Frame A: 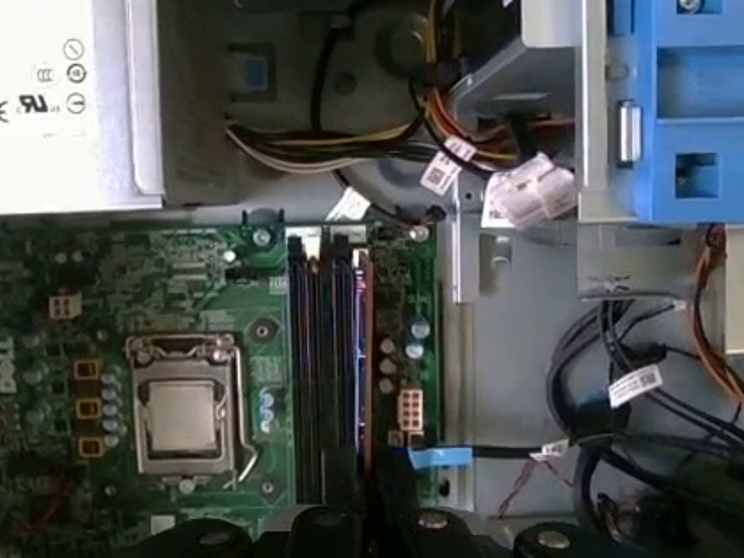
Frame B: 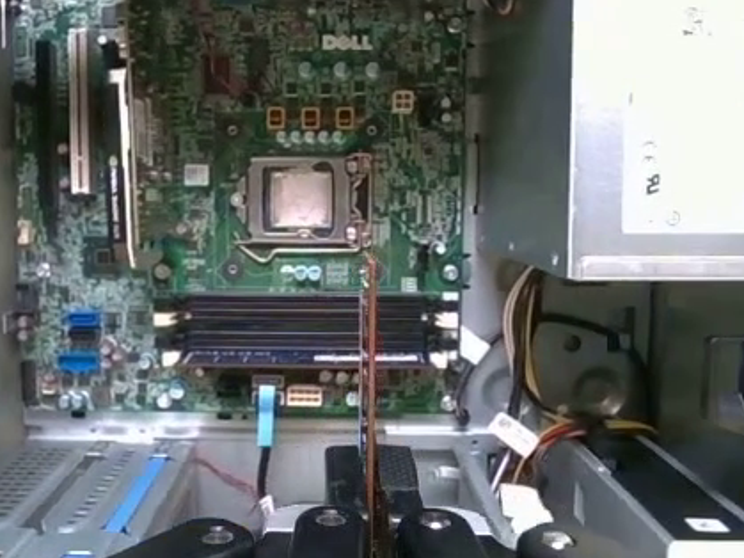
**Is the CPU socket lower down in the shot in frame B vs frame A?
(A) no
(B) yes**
(A)

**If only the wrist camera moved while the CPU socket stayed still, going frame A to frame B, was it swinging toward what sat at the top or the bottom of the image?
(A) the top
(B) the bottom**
(B)

